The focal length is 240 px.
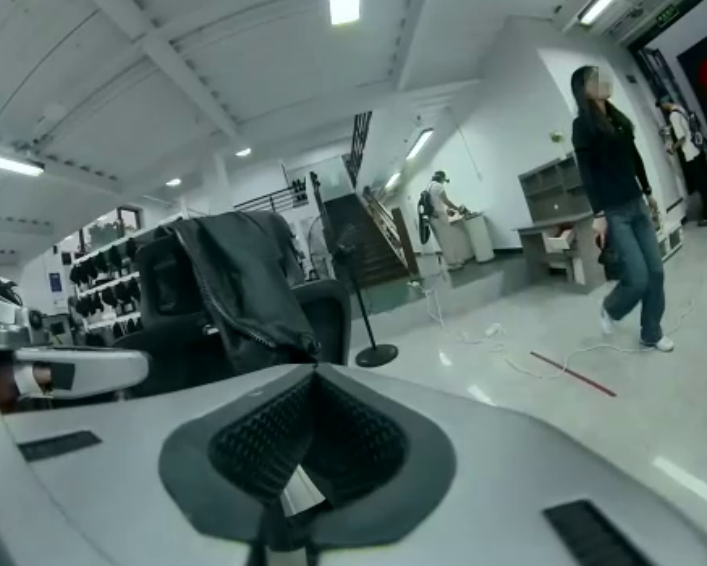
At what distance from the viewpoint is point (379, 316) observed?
2.988 meters

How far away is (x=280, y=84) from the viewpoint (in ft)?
6.842

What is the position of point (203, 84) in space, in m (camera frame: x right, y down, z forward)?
(-1.392, -1.861, 1.591)

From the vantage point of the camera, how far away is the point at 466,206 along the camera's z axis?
4.491m

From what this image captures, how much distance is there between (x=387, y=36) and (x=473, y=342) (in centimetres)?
314.9

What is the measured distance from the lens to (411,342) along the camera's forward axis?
268.2cm

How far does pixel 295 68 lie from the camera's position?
1.903 meters

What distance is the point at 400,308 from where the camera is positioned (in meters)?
2.996

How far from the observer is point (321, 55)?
1832mm

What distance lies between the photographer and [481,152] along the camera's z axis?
346.0 cm

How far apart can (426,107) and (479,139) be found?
107.5cm

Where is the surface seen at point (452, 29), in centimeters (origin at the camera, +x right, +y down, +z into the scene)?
(122.8, -269.1, 181.5)

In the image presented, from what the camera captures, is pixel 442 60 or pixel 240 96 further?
pixel 442 60

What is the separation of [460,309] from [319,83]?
126.74 inches

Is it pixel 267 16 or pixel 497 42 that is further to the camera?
pixel 497 42

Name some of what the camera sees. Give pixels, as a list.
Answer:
- jacket (241,270)

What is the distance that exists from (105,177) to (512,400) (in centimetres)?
496.1

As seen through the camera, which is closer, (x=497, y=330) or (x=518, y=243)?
(x=497, y=330)
